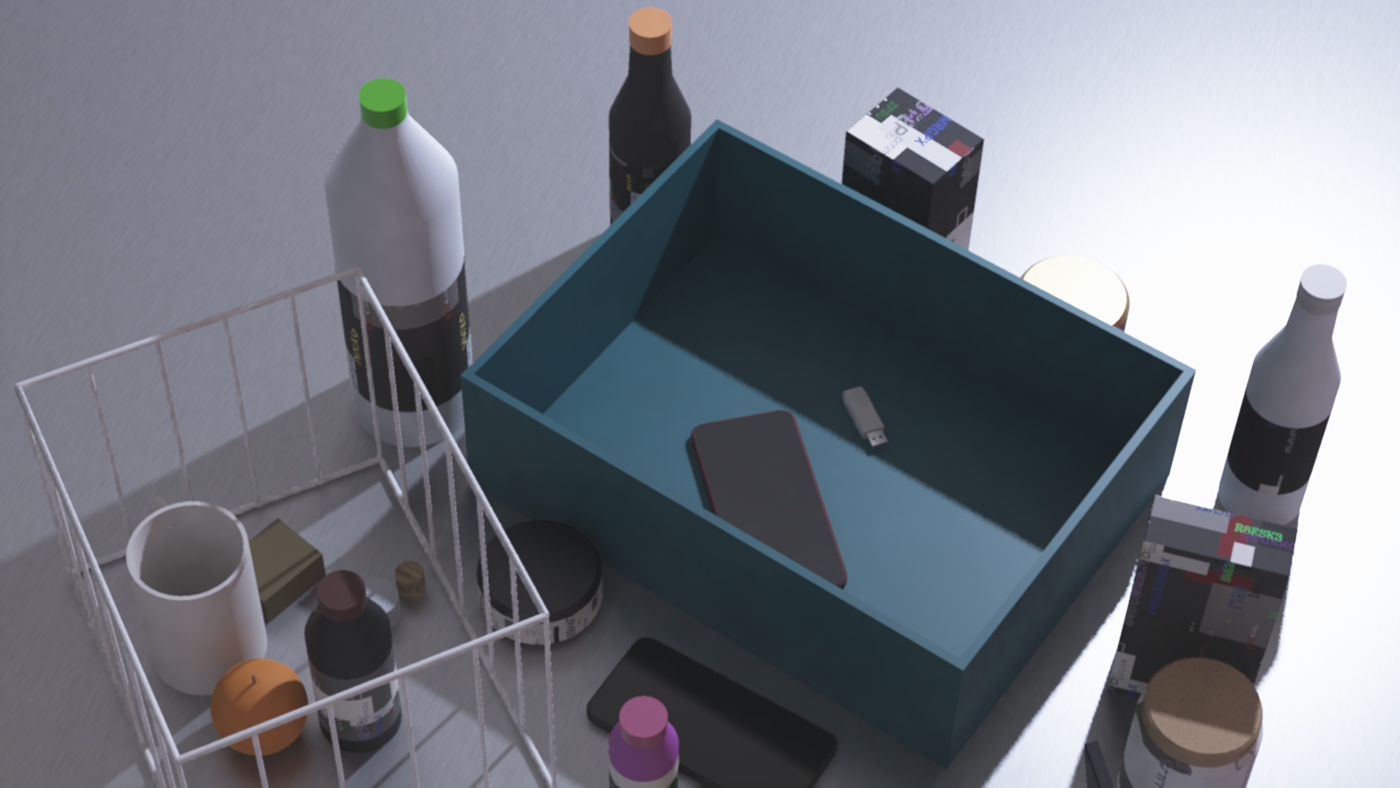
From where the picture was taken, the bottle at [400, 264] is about 179cm away.
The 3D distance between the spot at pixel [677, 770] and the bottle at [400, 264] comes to 38cm.
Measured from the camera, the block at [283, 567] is 184cm away.
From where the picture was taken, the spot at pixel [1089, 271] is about 201cm away.
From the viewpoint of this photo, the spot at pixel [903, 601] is 186cm away.
